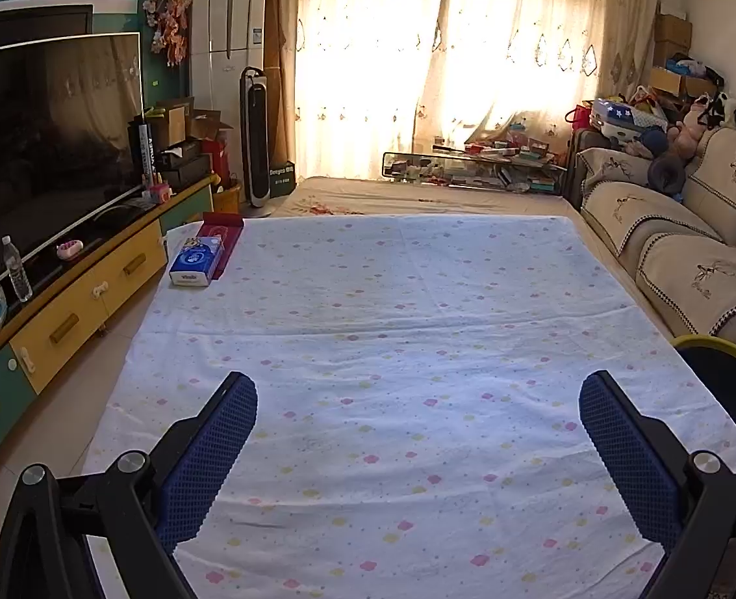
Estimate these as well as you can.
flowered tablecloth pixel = (405, 335)
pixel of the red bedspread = no red bedspread visible
